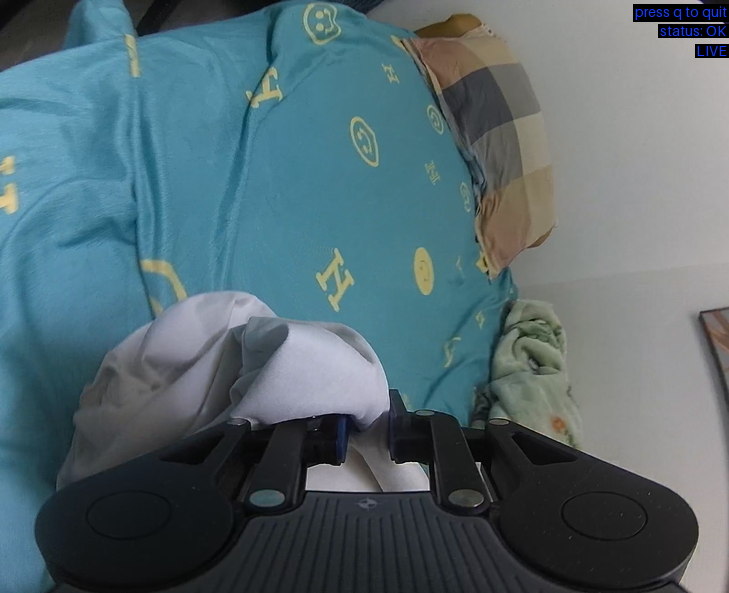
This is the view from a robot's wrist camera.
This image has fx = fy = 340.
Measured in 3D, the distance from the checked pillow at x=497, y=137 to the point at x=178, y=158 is 867 millimetres.
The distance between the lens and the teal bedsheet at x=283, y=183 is 282 millimetres.
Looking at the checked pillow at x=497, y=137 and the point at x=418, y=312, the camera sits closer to the point at x=418, y=312.
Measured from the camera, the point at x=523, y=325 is 862 millimetres away.
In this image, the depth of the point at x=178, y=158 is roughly 191 millimetres.
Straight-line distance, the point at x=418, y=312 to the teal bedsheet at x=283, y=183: 279 millimetres.
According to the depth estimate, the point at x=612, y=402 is 861 millimetres from the camera.
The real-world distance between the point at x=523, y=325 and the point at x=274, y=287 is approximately 775 millimetres.
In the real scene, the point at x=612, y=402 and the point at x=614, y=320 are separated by 366 millimetres, point to point.
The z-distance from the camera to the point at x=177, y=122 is 190 millimetres.
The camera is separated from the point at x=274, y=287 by 270 millimetres.
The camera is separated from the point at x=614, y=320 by 1062 millimetres.
